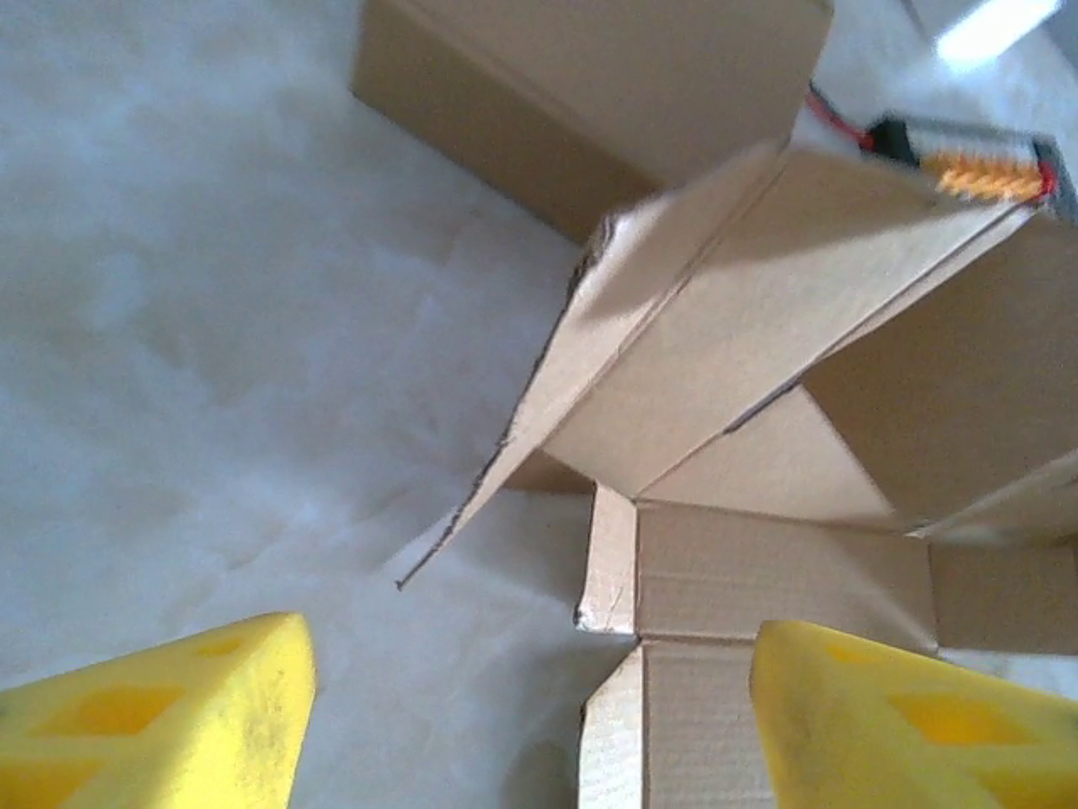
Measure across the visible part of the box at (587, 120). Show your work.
Physical size ~ 15.4 cm
Edge pixels: (394, 120), (792, 120)
Size in pixels = 792 - 394 = 398 px
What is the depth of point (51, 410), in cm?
18.7
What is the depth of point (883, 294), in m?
0.14
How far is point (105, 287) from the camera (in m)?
0.20
